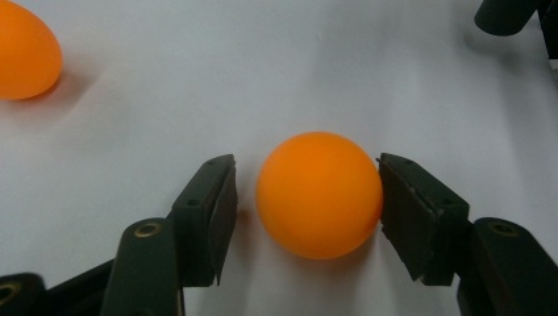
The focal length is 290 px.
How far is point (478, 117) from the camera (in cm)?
14.4
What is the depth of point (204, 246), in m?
0.067
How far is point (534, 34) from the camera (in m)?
0.189
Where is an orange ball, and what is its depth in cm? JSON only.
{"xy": [319, 190], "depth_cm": 7.7}
